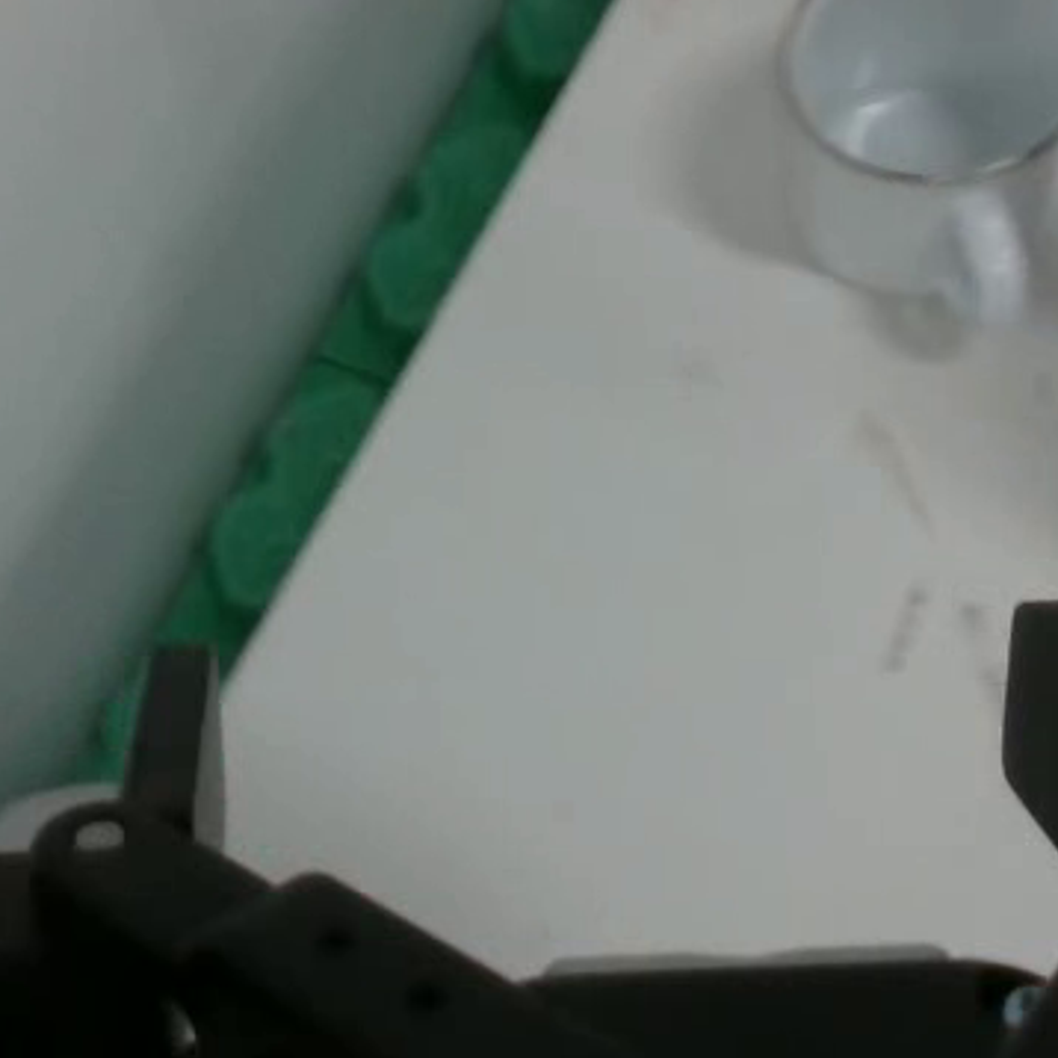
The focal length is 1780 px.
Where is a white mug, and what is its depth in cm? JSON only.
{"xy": [941, 54], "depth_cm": 56.1}
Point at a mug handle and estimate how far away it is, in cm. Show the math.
Pixel: (985, 273)
Endpoints: (985, 193), (985, 323)
Apparent size = 323 - 193 = 130 px
Real size ≈ 3.6 cm
Depth = focal length × real size / apparent size = 1780 × 3.6 / 130 = 49.3 cm
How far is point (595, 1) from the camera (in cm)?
87.5
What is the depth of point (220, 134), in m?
0.72
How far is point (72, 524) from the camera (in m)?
0.72
